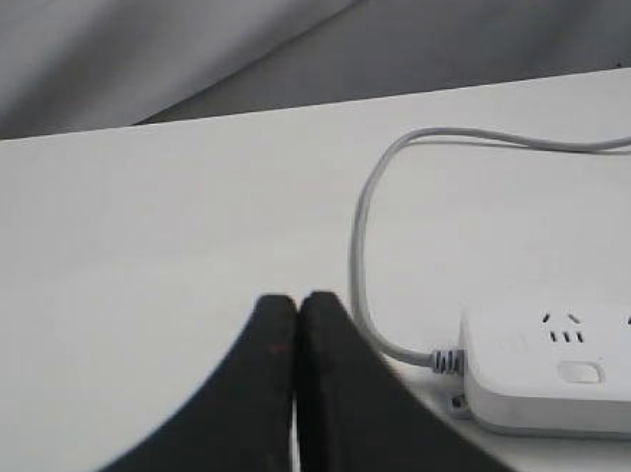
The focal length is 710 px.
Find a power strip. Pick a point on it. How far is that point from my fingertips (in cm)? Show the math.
Where the fingertips would meet: pixel (303, 372), depth ~ 12.0 cm
Power strip: pixel (618, 373), depth ~ 32.8 cm
Ahead = object depth - fingertip depth = 32.8 - 12.0 = 20.8 cm
Right of the fingertips ~ 14.7 cm
Down from the fingertips ~ 5.5 cm
Straight-line distance = sqrt(ahead**2 + right**2 + down**2) = sqrt(20.8**2 + 14.7**2 + 5.5**2) = 26.1 cm
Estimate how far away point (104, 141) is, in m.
0.674
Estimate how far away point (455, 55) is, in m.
1.064
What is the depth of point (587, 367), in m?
0.333
